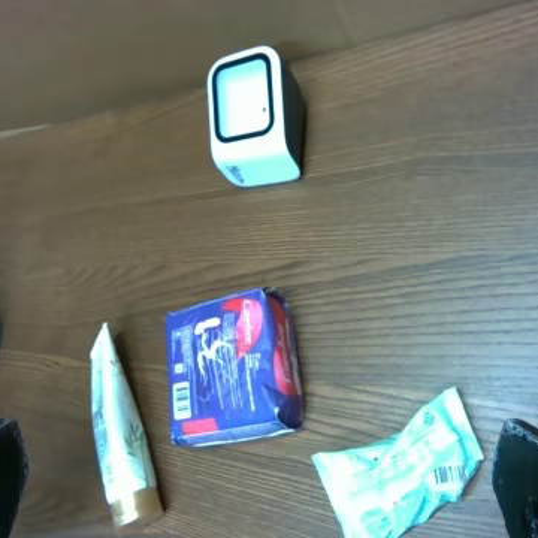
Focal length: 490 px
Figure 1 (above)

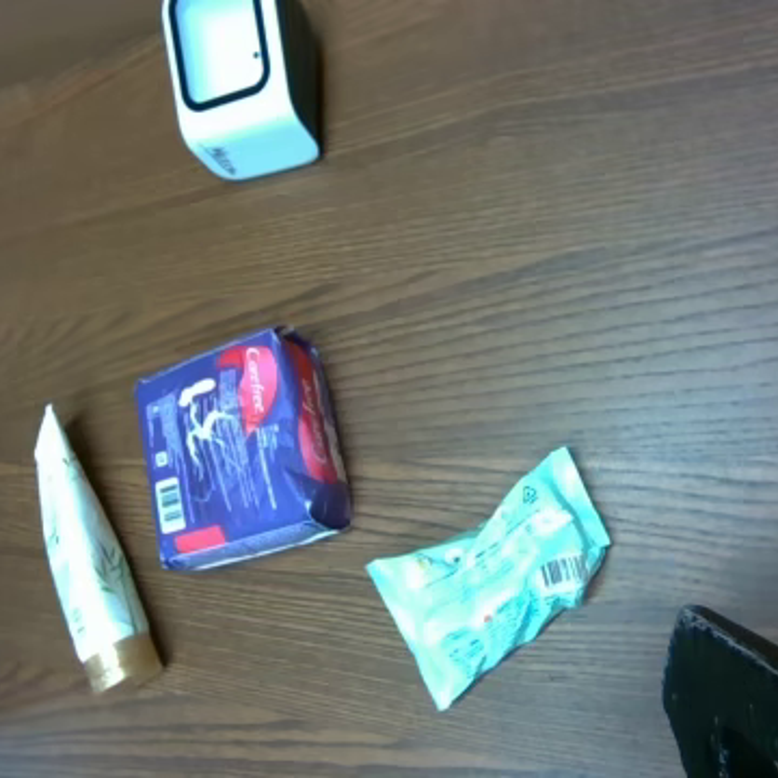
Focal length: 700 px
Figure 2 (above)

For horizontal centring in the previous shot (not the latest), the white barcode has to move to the right.
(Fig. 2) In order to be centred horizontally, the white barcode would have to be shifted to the right.
